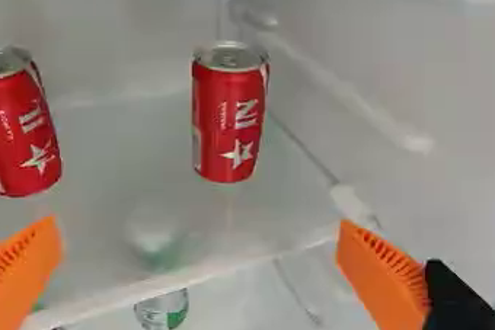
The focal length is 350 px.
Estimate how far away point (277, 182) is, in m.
0.310
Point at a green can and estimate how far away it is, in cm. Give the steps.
Location: (162, 313)
Endpoints: (138, 321), (189, 306)
Span in the image = sqrt((189 - 138)^2 + (321 - 306)^2) = 53 px
Physical span: about 5.2 cm
Depth = focal length * physical span / span in the image = 350 * 5.2 / 53 = 34.3 cm
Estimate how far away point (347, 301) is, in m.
0.320
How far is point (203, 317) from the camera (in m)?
0.380
